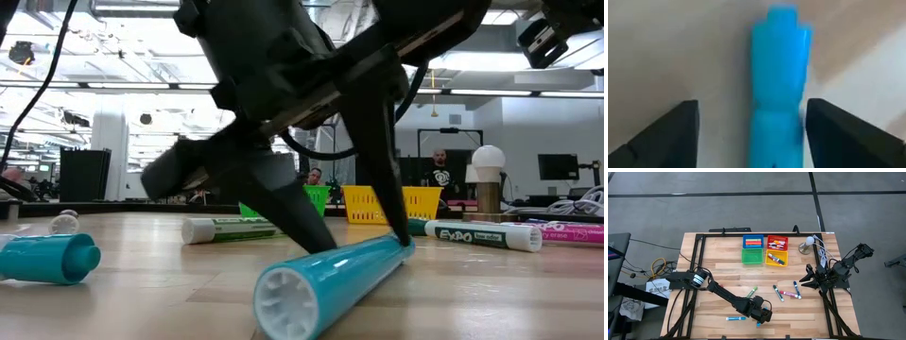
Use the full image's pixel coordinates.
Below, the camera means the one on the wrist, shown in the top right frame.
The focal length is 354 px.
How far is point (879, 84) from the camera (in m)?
0.129
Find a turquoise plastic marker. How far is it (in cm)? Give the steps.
Position in the image: (778, 128)
Edges: (749, 126), (801, 127)
Span in the image = sqrt((801 - 749)**2 + (127 - 126)**2) = 52 px
Physical span ~ 1.4 cm
Depth = focal length * physical span / span in the image = 354 * 1.4 / 52 = 9.5 cm
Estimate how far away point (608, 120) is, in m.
0.089
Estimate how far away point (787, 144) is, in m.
0.095
